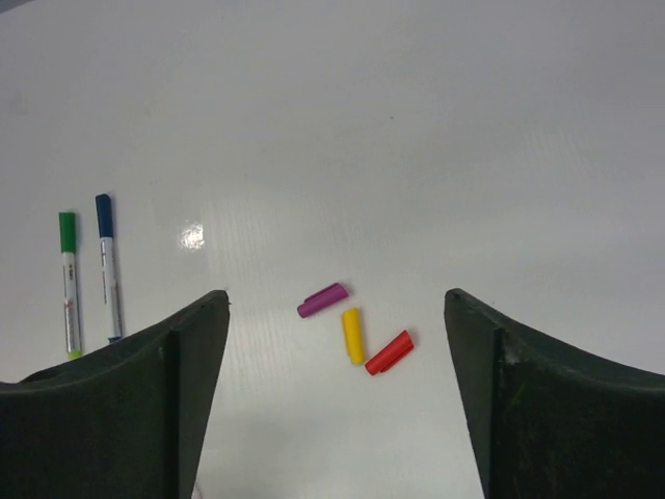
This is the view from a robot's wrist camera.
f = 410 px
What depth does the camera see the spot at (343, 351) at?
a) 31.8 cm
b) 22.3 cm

a

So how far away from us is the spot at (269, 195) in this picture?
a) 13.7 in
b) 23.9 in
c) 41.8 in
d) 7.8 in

a

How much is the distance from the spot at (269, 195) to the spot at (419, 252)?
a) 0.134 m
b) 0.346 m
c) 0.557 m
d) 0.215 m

a

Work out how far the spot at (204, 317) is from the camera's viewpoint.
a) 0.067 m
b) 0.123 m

b

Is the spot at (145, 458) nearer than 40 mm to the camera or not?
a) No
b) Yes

a

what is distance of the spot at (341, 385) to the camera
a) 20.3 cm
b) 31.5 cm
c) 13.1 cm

b

